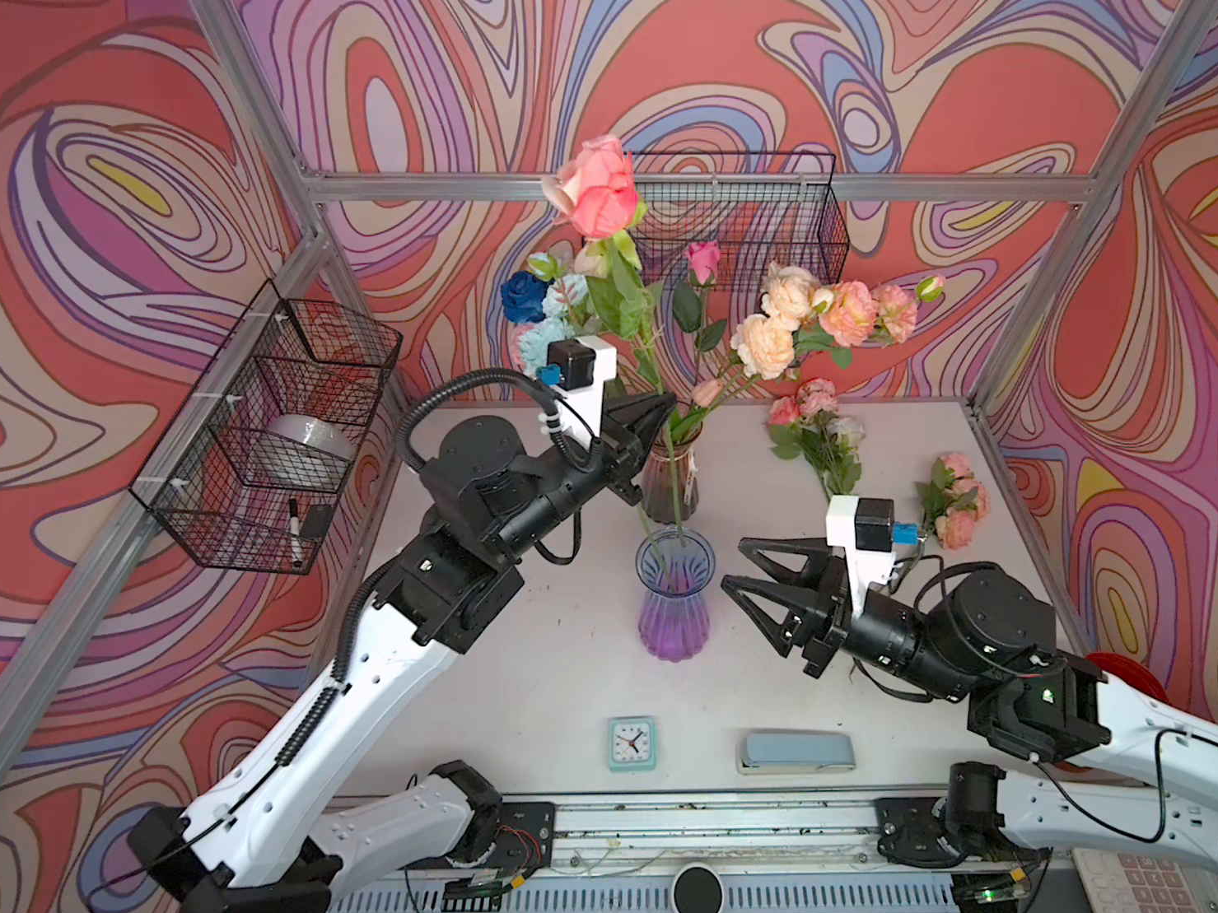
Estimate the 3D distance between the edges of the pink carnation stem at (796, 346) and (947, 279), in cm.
18.7
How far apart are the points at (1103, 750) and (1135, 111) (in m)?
0.882
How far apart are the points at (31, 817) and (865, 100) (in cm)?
122.9
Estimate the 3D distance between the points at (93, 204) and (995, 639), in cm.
88.8
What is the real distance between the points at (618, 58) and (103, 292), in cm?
66.7
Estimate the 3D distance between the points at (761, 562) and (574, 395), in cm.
22.6
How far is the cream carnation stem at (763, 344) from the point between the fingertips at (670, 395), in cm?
20.2
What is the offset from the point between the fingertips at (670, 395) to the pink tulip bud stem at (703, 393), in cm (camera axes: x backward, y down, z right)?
-26.7, -3.1, 4.7
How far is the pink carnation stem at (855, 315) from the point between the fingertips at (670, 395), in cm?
28.0
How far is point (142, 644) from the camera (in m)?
0.647
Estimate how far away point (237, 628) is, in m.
0.786
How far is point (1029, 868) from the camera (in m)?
0.717
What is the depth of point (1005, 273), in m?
1.078
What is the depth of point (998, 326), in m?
1.158
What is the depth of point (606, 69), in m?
0.831
